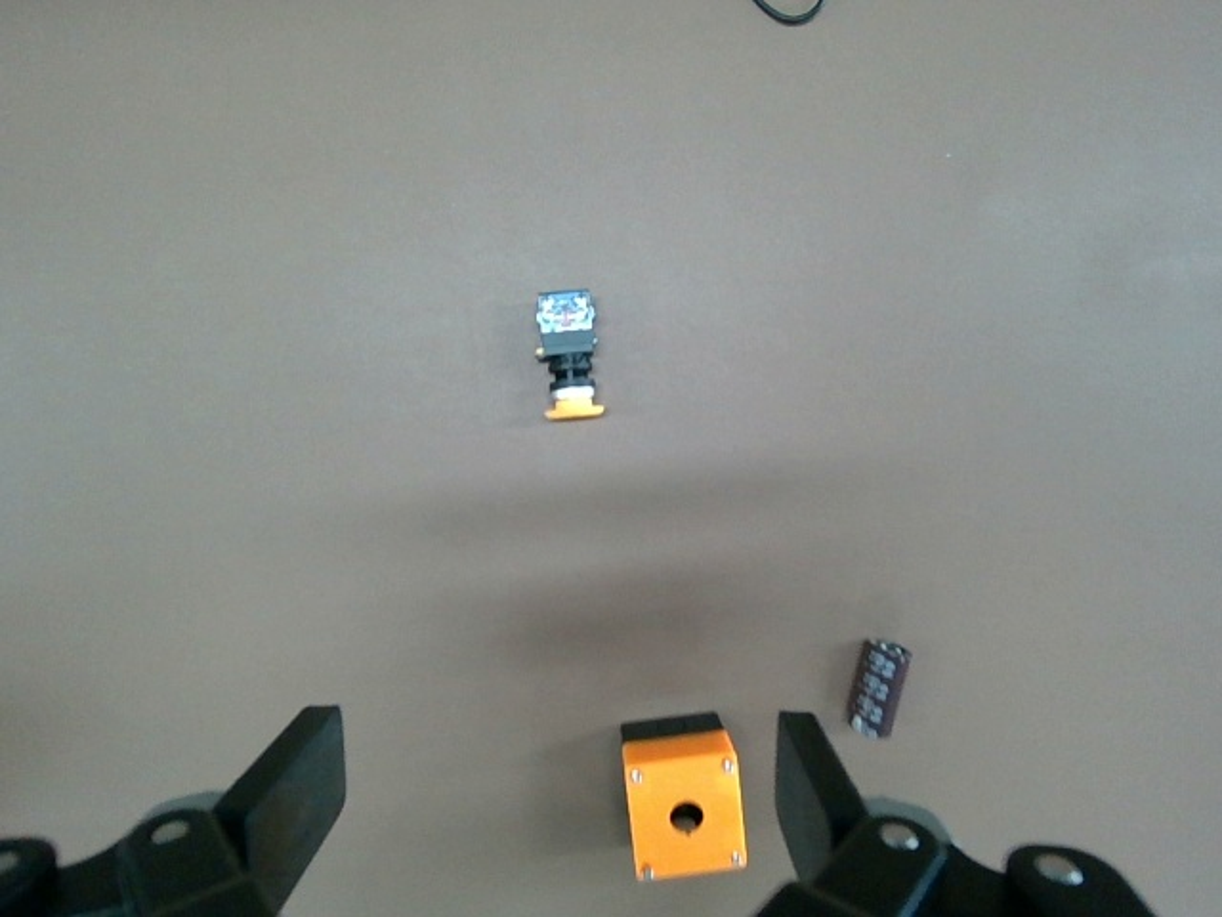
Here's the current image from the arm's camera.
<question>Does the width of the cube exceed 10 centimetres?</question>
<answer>no</answer>
